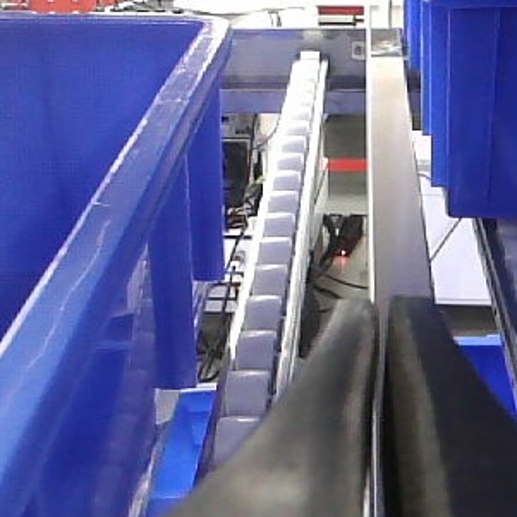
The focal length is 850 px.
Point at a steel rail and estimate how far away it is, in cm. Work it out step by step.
Pixel: (389, 193)
Opposite edges: (369, 184), (418, 181)
Size in pixels = √((418 − 369)² + (184 − 181)²) = 49 px
Actual size ≈ 3.7 cm
Depth = focal length × actual size / size in pixels = 850 × 3.7 / 49 = 64.2 cm
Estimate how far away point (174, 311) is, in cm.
40.8
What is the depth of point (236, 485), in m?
0.071
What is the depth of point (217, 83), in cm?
43.6
